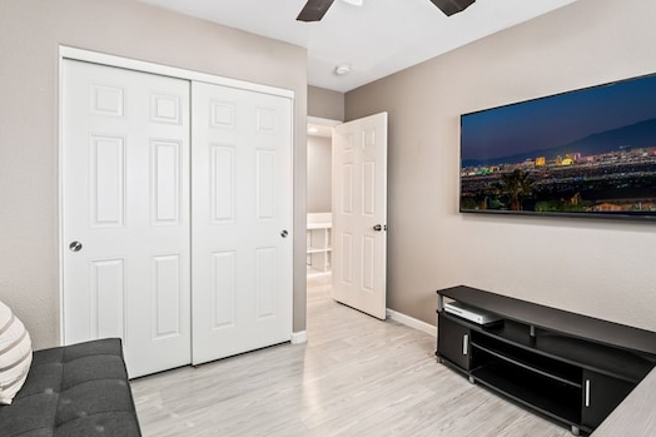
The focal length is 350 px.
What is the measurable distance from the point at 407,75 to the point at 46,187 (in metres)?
3.08

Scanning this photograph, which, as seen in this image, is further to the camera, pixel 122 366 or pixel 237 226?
pixel 237 226

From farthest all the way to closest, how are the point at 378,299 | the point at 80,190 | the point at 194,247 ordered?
the point at 378,299 > the point at 194,247 > the point at 80,190

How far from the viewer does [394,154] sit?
3652 millimetres

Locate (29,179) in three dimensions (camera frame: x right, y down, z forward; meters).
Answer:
(-1.74, -0.23, 1.98)

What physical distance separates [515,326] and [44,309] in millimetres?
2976

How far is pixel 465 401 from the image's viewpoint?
90.1 inches

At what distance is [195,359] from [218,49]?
92.1 inches

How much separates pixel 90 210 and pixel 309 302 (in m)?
2.69

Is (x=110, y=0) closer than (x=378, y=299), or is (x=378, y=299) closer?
(x=110, y=0)

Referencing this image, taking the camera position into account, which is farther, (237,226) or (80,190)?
(237,226)

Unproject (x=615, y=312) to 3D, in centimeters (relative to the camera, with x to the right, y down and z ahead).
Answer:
(170, 55, 220)

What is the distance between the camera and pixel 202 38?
8.28ft

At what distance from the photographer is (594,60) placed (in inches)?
87.6

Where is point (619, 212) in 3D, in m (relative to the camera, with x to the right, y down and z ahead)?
(1.69, -0.04, 2.13)

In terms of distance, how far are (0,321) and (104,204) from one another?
0.89 metres

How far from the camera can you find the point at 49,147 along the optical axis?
2031 millimetres

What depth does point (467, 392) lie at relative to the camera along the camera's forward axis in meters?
2.39

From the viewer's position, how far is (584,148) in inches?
88.7

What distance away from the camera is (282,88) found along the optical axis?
2.92 m

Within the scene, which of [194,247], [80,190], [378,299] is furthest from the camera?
[378,299]

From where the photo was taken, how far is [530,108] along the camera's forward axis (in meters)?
2.50

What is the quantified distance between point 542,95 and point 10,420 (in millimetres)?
3325
